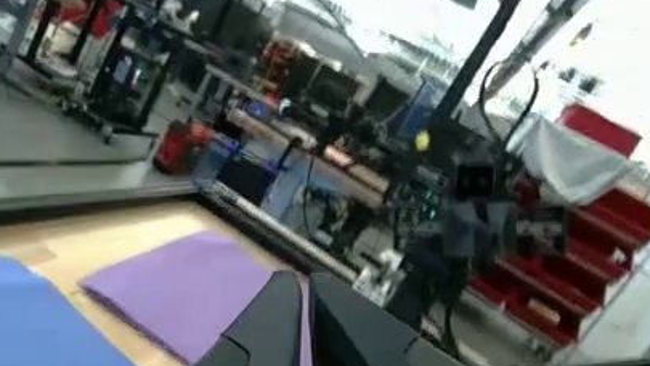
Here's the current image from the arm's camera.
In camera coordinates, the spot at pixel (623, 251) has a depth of 3.00 m.
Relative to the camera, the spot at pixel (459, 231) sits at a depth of 0.58 m.
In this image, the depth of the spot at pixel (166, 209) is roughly 0.69 m.
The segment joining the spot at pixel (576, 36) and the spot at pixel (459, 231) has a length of 4.63 m.
